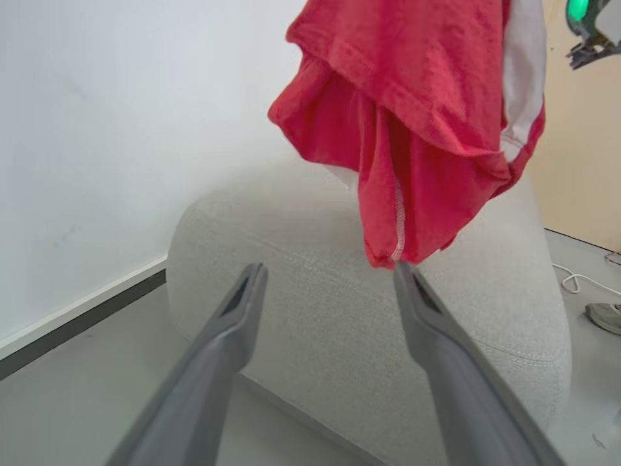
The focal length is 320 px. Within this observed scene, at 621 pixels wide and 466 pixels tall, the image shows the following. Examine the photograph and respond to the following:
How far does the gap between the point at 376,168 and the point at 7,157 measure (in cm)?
49.2

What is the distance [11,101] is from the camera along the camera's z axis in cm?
40.7

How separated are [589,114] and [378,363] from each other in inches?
58.20

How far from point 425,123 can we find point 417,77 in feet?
0.094

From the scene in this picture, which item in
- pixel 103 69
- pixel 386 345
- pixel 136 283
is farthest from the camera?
pixel 136 283

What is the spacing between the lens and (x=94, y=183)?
0.540 meters

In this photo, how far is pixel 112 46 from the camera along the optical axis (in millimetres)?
489

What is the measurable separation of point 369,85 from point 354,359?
278mm

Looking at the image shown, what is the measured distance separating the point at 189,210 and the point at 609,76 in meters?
1.556

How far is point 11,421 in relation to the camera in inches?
17.55

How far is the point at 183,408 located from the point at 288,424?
53.5 centimetres

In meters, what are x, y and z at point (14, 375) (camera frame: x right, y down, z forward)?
(-0.493, 0.236, 0.509)

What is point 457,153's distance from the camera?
0.625 ft

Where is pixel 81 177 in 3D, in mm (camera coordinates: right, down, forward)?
(-368, -89, 518)

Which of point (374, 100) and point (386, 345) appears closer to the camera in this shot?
point (374, 100)

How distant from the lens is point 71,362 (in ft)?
1.799

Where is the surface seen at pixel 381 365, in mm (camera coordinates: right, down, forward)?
(78, 146, 337)

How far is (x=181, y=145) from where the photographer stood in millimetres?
669

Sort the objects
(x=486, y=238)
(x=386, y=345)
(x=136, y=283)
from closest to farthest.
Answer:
(x=386, y=345)
(x=486, y=238)
(x=136, y=283)

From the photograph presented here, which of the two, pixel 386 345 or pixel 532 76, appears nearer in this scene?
pixel 532 76

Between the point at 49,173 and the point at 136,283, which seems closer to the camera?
the point at 49,173

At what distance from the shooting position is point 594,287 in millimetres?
1059

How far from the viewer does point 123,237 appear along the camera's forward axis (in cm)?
62.4
